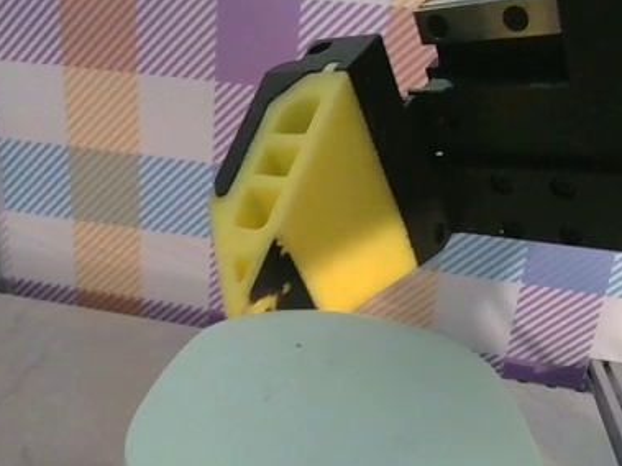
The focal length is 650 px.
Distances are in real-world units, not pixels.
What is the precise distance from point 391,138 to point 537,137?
0.112 ft

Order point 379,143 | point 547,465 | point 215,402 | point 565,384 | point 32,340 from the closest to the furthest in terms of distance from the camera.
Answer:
1. point 215,402
2. point 379,143
3. point 547,465
4. point 32,340
5. point 565,384

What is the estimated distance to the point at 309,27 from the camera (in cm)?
66.4

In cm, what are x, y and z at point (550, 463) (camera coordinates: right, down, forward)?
(19.8, 19.0, 51.1)

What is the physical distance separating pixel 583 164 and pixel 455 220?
41 millimetres

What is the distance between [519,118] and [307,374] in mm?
107

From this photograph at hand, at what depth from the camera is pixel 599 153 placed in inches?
5.72

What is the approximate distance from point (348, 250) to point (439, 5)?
0.204 ft

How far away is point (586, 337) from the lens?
69.2 centimetres

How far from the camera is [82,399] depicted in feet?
1.80

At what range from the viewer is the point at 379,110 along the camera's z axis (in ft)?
0.49

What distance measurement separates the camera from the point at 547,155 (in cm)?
15.4

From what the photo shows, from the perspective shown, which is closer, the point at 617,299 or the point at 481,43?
the point at 481,43

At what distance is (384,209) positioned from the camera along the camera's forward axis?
0.510 ft

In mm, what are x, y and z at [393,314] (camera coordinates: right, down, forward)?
(94, 93, 731)

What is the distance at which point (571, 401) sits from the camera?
1.993ft

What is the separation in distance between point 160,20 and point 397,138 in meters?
0.60

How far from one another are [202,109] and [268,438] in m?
0.69

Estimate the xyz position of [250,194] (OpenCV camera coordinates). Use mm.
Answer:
(-13, -8, 139)

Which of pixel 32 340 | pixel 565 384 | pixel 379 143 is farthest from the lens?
pixel 565 384

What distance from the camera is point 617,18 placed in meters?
0.12

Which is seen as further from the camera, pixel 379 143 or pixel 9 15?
pixel 9 15

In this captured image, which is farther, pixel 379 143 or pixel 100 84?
pixel 100 84
